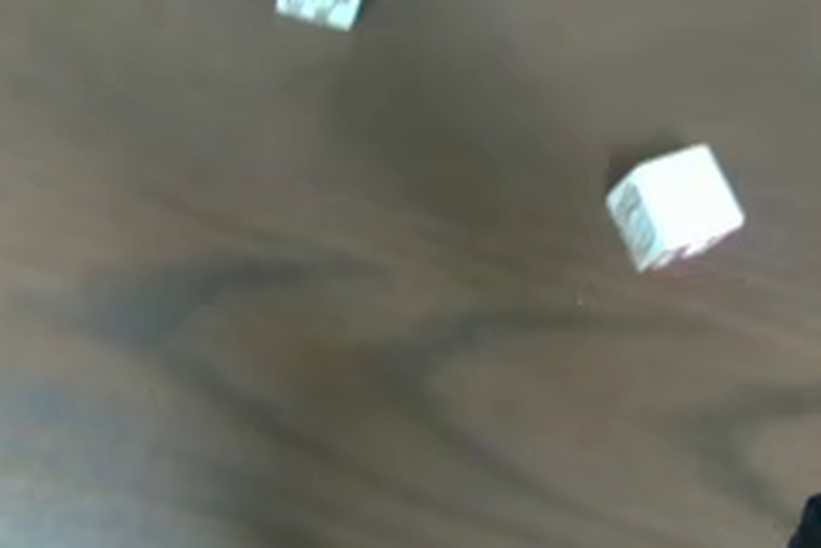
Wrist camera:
Width across the cube located at (675, 207), please. Answer: approximately 41 millimeters
